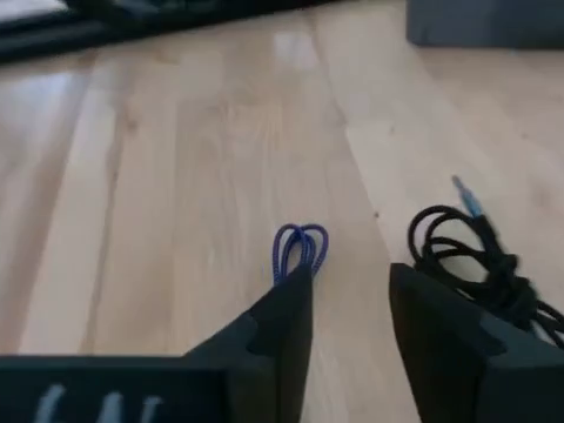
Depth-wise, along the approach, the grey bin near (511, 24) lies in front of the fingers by 26.7 cm.
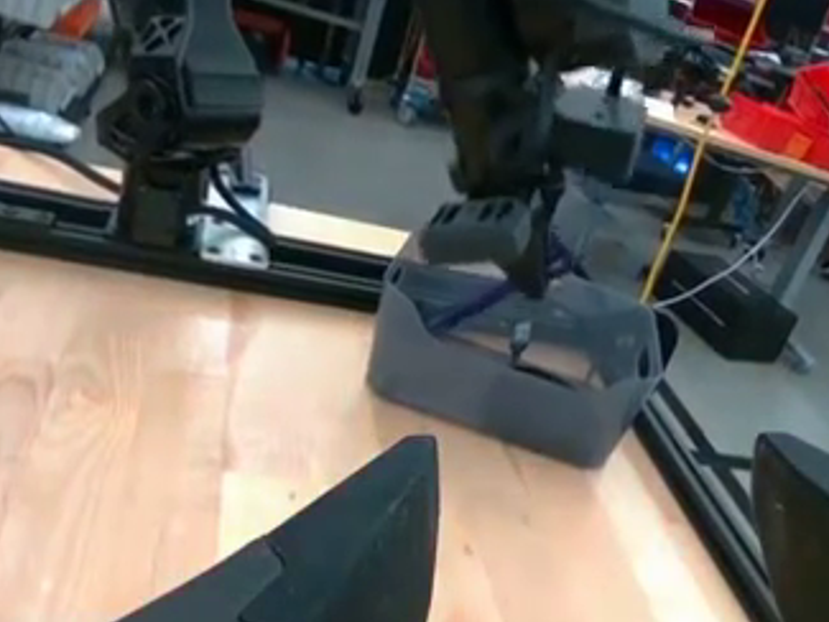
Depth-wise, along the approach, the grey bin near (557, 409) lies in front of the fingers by 38.1 cm.
